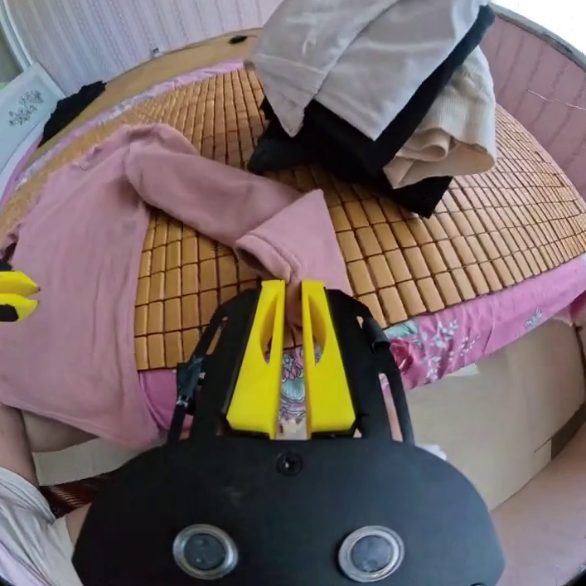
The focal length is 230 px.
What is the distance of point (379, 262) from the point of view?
0.267m

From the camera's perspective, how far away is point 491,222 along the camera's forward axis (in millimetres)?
272

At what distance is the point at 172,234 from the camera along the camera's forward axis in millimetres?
305

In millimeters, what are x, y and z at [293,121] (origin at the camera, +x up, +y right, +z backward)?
(213, 1, -242)

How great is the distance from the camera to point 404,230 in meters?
0.278

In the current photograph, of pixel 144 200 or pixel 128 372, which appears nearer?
pixel 128 372

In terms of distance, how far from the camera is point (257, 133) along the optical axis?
1.244 ft

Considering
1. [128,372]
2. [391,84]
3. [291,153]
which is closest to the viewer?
[391,84]

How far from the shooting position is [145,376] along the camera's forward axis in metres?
0.243

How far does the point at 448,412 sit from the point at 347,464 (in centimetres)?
92.1

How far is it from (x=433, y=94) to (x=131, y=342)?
470mm

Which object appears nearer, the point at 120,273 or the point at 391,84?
the point at 391,84

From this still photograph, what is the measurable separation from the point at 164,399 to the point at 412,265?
34.2cm

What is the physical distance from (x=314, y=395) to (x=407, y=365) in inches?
8.53

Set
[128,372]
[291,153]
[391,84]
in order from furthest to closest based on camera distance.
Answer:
[291,153], [128,372], [391,84]

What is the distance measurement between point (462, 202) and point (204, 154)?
1.481 ft

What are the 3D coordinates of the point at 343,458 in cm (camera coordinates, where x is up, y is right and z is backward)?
(-3.9, 1.2, -4.6)

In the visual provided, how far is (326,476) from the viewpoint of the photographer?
0.043m

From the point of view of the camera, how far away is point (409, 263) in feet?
0.866

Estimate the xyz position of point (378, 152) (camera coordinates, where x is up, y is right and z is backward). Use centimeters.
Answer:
(15.3, 9.5, -21.9)

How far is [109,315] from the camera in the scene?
0.264 m

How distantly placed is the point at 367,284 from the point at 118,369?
330mm
